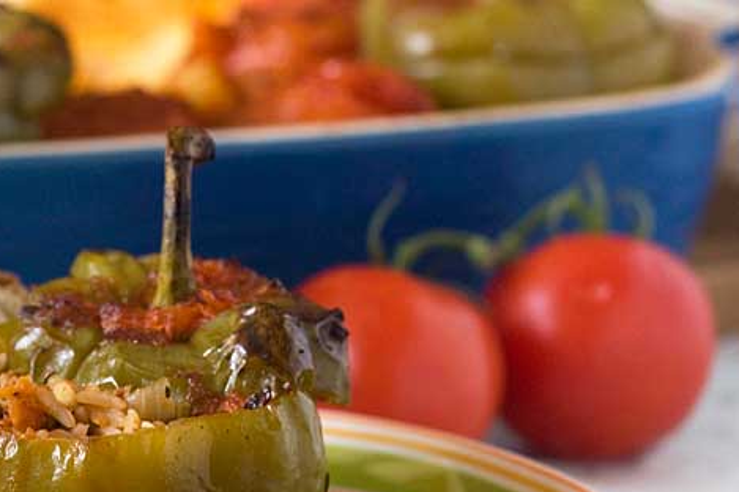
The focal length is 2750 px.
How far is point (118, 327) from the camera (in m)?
0.539
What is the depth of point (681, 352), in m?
0.736
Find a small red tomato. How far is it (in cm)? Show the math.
Location: (601, 344)
Edge pixels: (588, 458), (613, 235)
Size in the image = √((613 - 588)² + (458 - 235)²) = 224 px
True size ≈ 6.0 cm
Distance from the camera = focal length · true size / size in the image = 2750 · 6.0 / 224 = 73.7 cm
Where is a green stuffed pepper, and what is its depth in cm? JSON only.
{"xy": [123, 423], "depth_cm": 52.7}
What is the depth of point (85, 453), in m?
0.522
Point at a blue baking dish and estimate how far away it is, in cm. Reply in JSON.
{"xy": [240, 196], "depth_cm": 76.0}
